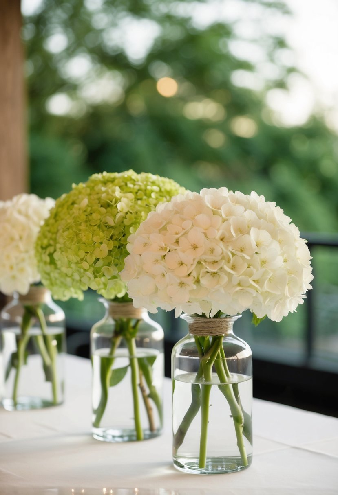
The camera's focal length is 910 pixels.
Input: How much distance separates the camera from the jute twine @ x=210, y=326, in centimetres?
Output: 84.3 centimetres
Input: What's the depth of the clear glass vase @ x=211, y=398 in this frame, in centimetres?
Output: 84.4 centimetres
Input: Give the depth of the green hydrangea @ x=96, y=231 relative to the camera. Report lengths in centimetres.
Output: 89.6 centimetres
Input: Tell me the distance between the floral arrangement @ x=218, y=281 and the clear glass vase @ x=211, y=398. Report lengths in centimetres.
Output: 12.3 centimetres
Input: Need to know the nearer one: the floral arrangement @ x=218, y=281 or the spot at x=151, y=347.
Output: the floral arrangement @ x=218, y=281
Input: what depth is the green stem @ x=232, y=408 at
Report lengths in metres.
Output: 0.848 metres
